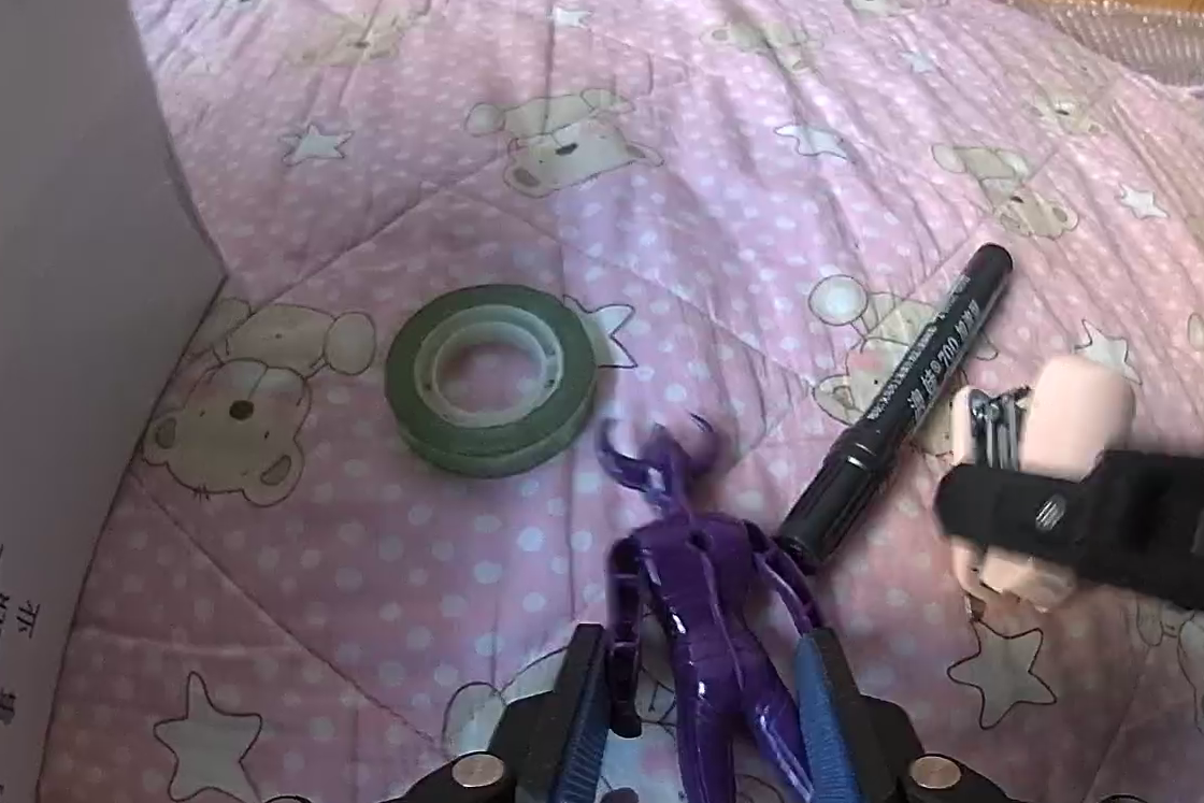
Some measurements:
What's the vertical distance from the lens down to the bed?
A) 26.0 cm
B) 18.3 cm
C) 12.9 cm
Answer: C
